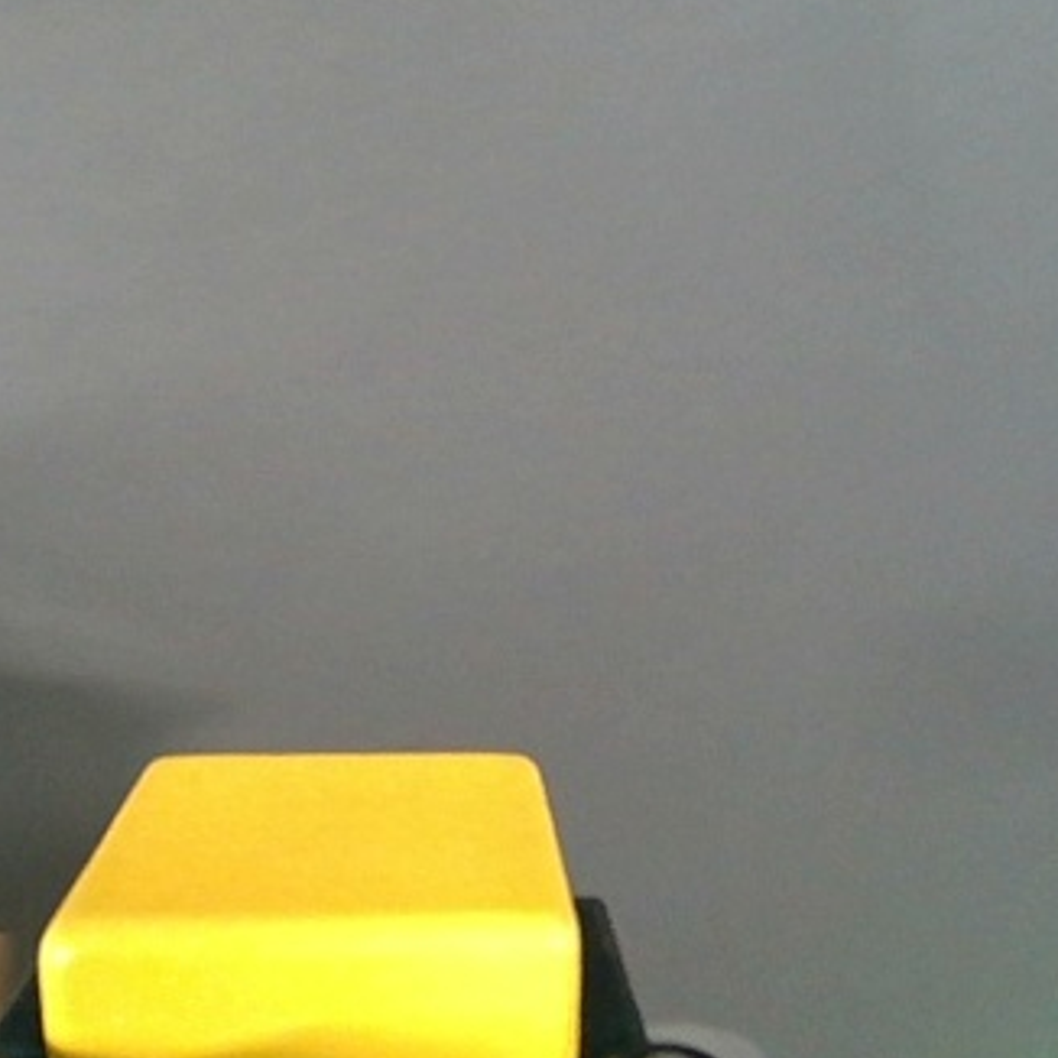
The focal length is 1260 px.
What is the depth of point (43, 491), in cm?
53.9
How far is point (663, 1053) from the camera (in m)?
0.12
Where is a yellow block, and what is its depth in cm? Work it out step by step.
Location: (309, 955)
Edges: (47, 1033), (576, 1033)
Apparent size = 576 - 47 = 529 px
Physical size ≈ 4.8 cm
Depth = focal length * physical size / apparent size = 1260 * 4.8 / 529 = 11.4 cm
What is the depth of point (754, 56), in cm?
49.8
